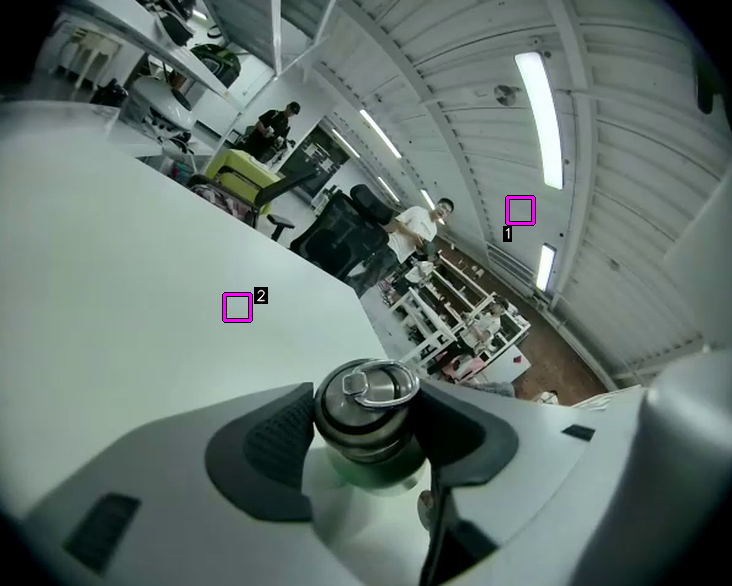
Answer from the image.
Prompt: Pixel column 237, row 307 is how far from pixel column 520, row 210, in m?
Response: That's roughly 3.58 m.

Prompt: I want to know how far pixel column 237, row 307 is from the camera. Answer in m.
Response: Pixel column 237, row 307 sits about 0.19 m away.

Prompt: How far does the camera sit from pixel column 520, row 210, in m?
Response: About 2.29 m.

